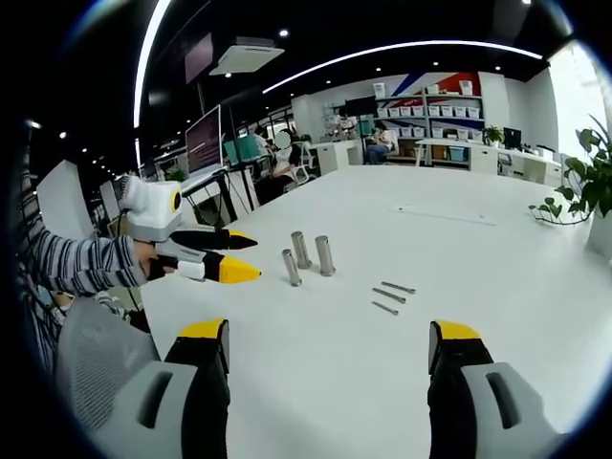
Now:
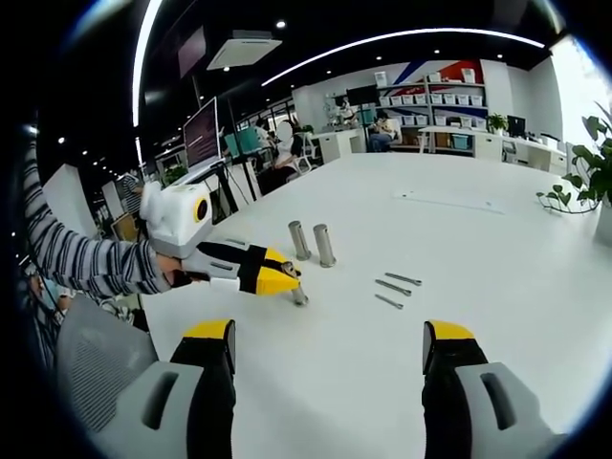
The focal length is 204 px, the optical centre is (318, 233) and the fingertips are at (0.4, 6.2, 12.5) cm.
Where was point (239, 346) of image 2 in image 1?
[233, 347]
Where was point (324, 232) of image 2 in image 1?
[325, 243]
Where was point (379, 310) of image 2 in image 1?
[376, 318]
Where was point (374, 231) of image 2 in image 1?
[371, 242]
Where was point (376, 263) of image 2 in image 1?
[373, 271]
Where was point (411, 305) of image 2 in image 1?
[406, 312]
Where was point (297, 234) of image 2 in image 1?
[299, 244]
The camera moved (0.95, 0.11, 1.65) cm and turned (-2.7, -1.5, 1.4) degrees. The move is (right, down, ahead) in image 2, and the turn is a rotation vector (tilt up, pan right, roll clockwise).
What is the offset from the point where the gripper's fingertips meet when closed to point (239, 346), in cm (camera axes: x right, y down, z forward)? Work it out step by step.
In image 1: (233, 347)
Lens distortion: too large to triangulate
Depth ≈ 20.5 cm
Right of the camera ≈ -9.5 cm
Down from the camera ≈ 13.6 cm
From the fingertips = (right, down, depth) - fingertips = (-9.5, 13.6, 20.5) - (0.4, 6.2, 12.5) = (-9.9, 7.4, 8.0) cm
Between the fingers? no
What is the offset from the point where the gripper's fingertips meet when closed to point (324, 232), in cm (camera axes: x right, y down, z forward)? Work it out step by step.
In image 1: (325, 243)
Lens distortion: small
Corrected for the turn = (325, 243) rotated by (2.7, 1.5, -1.4) degrees = (330, 233)
Shift in x = 330 - 324 = 6 px, too small to triangulate
Depth ≈ 28.2 cm
Right of the camera = (x - centre x) × depth / focal length = (324 - 318) × 28.2 / 204 = 0.8 cm
Down from the camera = (y - centre y) × depth / focal length = (232 - 233) × 28.2 / 204 = -0.1 cm
From the fingertips = (right, down, depth) - fingertips = (0.8, -0.1, 28.2) - (0.4, 6.2, 12.5) = (0.4, -6.3, 15.7) cm
Between the fingers? no
